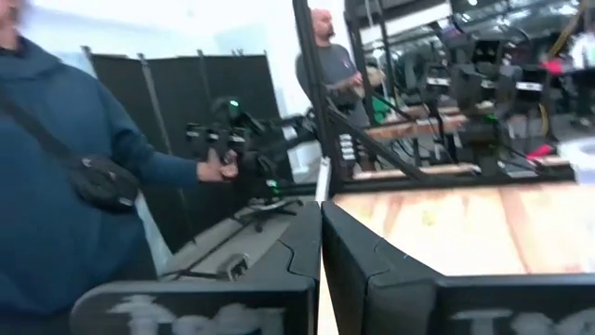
* **the person seen at column 64, row 186 camera range:** 64.2 cm
* **depth of the point at column 60, row 87:** 69.1 cm
